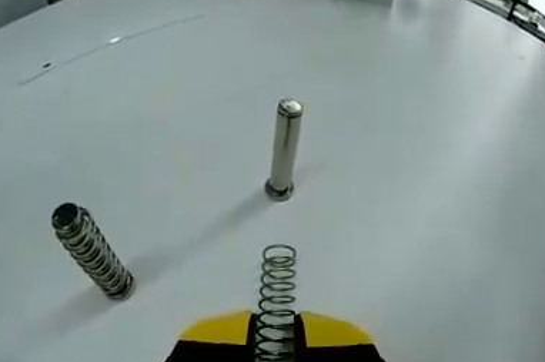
Would the small coil spring at pixel (276, 285) make it through a 3 centimeters-wide passage? (yes/no) yes
How far off is the small coil spring at pixel (276, 285) from whoever took this picture, in cm? Digits only. 13.4
Depth reading at the bare metal pin at pixel (284, 148), in cm? Digits only. 14.8
Judging from the image, how far is the small coil spring at pixel (276, 285) from the bare metal pin at pixel (284, 148), in cm? Digits only. 6.6
